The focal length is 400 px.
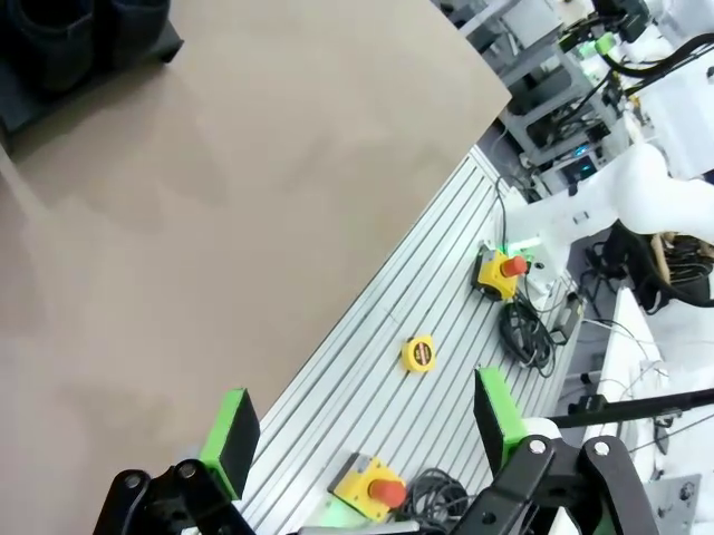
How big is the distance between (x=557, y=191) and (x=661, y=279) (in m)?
0.994

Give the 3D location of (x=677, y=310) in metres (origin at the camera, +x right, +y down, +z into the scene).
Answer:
(2.664, 0.300, 2.630)

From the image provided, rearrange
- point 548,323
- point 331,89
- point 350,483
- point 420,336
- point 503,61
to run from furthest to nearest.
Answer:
point 503,61, point 548,323, point 420,336, point 331,89, point 350,483

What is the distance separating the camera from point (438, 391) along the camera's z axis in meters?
0.691

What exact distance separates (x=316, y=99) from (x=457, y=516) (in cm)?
70.9

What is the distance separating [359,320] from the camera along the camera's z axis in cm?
63.9

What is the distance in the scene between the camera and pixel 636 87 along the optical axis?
2.066 meters

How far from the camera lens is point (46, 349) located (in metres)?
0.284

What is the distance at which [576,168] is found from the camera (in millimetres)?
2534

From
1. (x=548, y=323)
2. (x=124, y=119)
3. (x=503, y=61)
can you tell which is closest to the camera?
(x=124, y=119)

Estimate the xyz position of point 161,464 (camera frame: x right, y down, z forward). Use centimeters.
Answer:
(-18.2, 17.5, 31.6)

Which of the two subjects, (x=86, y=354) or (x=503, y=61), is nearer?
(x=86, y=354)

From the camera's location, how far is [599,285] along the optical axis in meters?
2.782

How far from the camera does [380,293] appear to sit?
0.675 metres

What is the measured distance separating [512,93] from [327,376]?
106.30 inches

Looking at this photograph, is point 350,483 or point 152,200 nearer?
point 152,200

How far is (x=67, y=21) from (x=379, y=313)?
58.8 centimetres

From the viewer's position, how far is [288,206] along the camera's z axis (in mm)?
461

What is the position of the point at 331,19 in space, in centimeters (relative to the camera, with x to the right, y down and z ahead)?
(-4.4, -43.1, 59.3)

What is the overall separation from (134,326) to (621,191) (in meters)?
0.792

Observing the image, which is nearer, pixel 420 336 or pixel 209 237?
pixel 209 237

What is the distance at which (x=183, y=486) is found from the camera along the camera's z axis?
9.2cm

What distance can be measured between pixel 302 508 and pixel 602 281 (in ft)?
10.182
